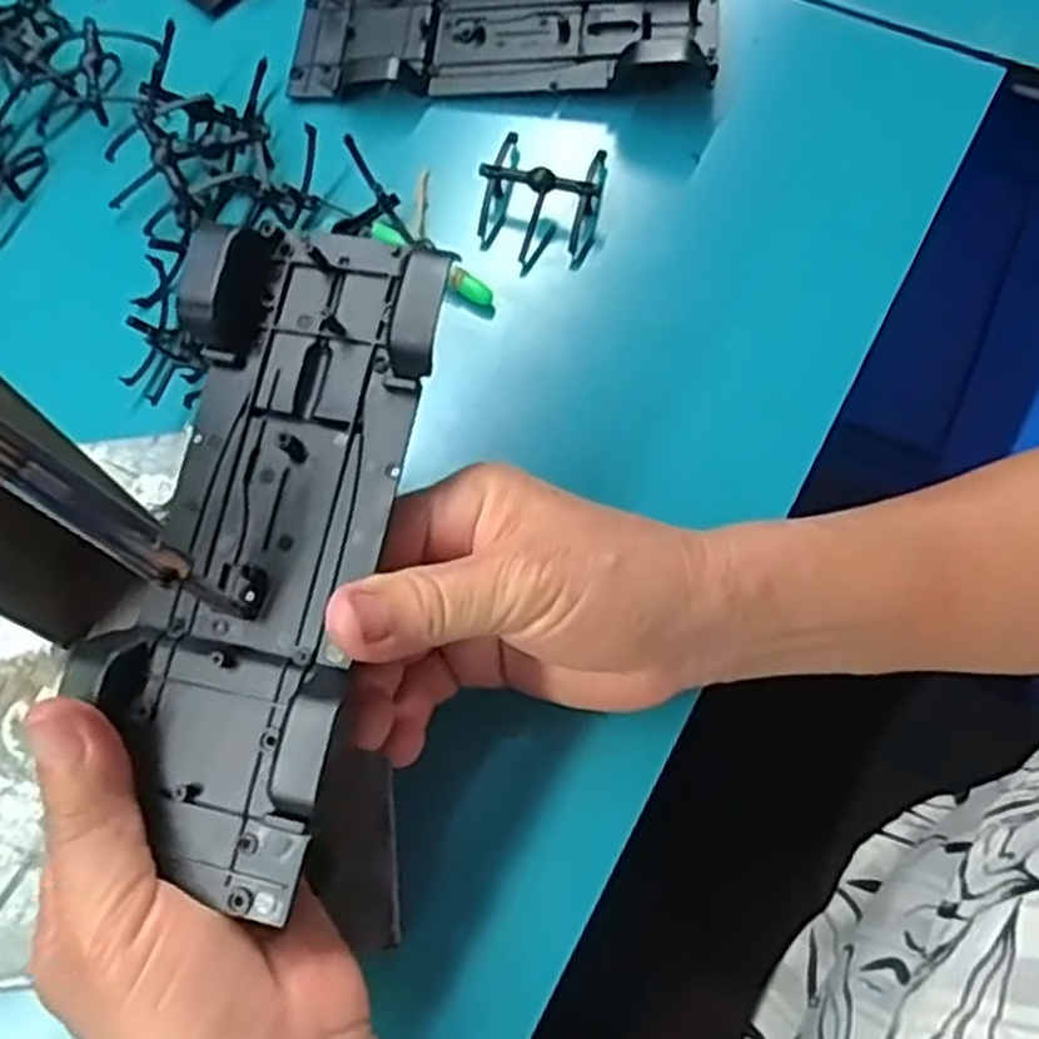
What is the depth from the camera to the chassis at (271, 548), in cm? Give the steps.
Edge pixels: (347, 232), (191, 895)
Physical size parallel to the image plane ≈ 19.2 cm
Size in the image = √((347 - 191)² + (895 - 232)²) = 681 px
Focal length ≈ 960 px
Distance from the camera = focal length · physical size / size in the image = 960 · 19.2 / 681 = 27.1 cm
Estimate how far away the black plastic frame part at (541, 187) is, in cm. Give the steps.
Edge pixels: (481, 249), (607, 152)
Physical size parallel to the image plane ≈ 6.8 cm
Size in the image = √((607 - 481)² + (249 - 152)²) = 159 px
Distance from the camera = focal length · physical size / size in the image = 960 · 6.8 / 159 = 41.1 cm
